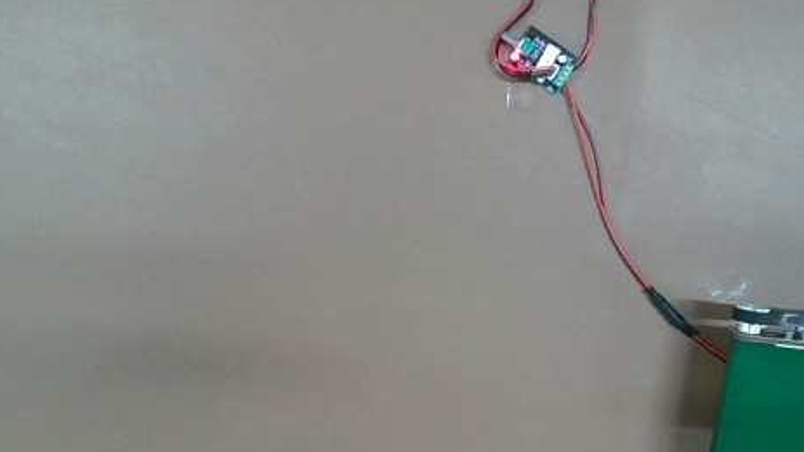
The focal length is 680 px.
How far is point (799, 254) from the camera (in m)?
0.593
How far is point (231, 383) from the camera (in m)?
0.608
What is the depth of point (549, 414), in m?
0.616
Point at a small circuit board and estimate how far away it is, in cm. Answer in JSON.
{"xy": [540, 56], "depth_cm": 55.4}
